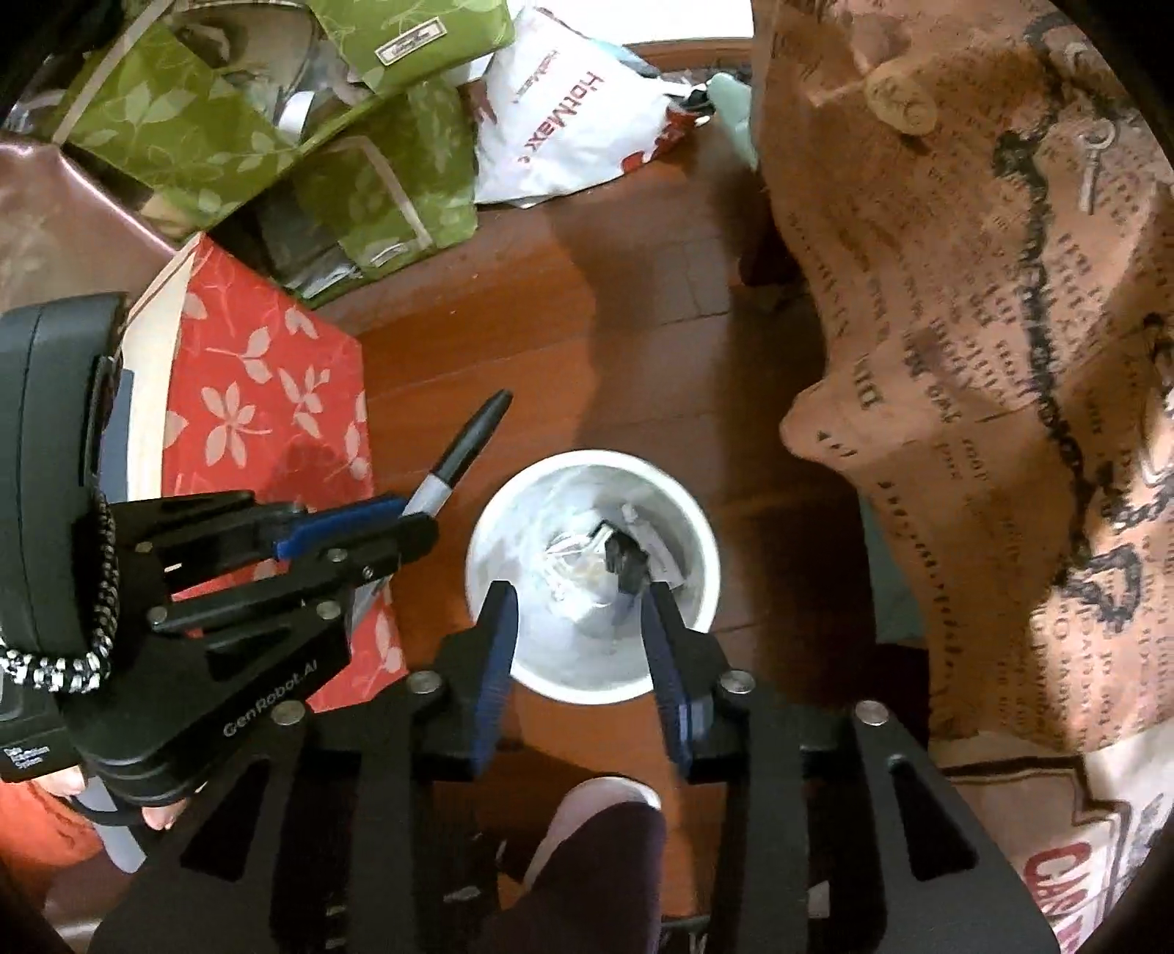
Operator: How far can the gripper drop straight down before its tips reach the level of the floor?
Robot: About 36.8 centimetres.
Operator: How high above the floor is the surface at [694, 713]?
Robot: About 42.0 centimetres.
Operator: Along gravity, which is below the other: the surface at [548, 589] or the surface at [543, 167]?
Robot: The surface at [548, 589].
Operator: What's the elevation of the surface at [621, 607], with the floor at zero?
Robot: About 2.1 centimetres.
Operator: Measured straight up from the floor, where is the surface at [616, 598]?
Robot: About 1.9 centimetres.
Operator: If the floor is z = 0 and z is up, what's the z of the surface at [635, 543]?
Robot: About 2.2 centimetres.
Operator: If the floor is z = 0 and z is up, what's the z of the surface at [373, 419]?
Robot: About 0.0 centimetres.
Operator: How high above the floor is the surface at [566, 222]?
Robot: About 0.0 centimetres.
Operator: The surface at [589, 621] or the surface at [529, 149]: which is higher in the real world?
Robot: The surface at [529, 149].
